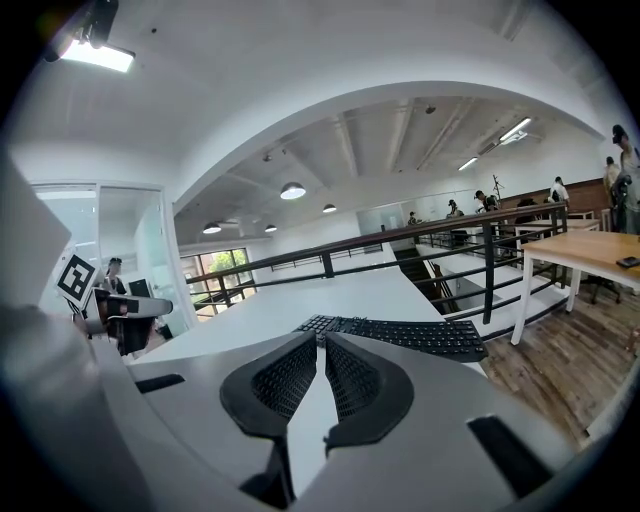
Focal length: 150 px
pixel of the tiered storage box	Tiered storage box not found
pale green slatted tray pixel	No pale green slatted tray in view
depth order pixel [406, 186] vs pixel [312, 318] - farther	pixel [406, 186]
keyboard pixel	[410, 336]
